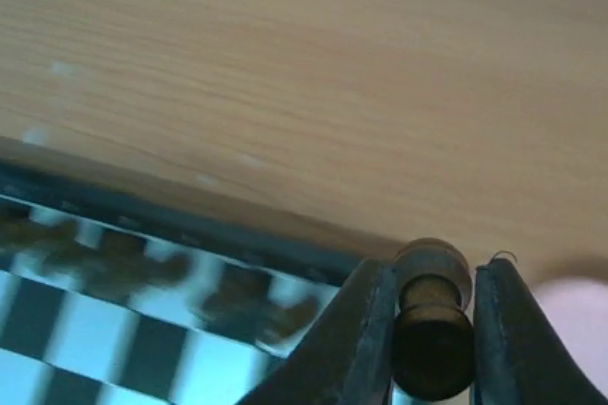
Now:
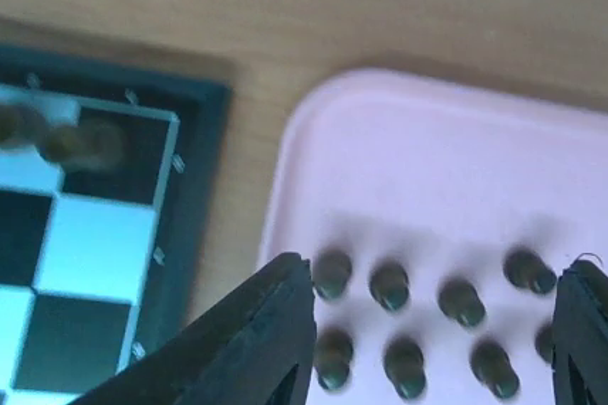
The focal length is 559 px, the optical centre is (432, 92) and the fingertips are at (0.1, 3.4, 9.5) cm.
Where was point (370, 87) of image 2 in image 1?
[581, 292]
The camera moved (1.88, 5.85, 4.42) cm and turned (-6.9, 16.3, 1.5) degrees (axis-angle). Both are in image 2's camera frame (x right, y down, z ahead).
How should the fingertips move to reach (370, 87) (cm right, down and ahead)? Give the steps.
Match in image 1: (581, 292)
Lens distortion: small
Without the rotation = (581, 292) rotated by (6.9, -16.3, -1.5) degrees = (420, 212)
Shift in y = 212 − 87 = 125 px
Pixels from centre = 212 − 92 = 120 px
Depth = (focal length × move down − pixels from centre × move ahead) ÷ shift = (559 × 5.85 − 120 × 4.42) ÷ 125 = (3270.15 − 530.4) ÷ 125 = 2739.75 ÷ 125 = 21.9 cm
Right of the camera = (x − centre x) × depth ÷ focal length = (370 − 432) × 21.9 ÷ 559 = -2.4 cm
Down from the camera = (y − centre y) × depth ÷ focal length = (87 − 92) × 21.9 ÷ 559 = -0.2 cm
Offset = (right, down, depth) − fingertips = (-2.4, -0.2, 21.9) − (0.1, 3.4, 9.5) = (-2.5, -3.6, 12.4) cm
Would closing now pinch that exact spot? no
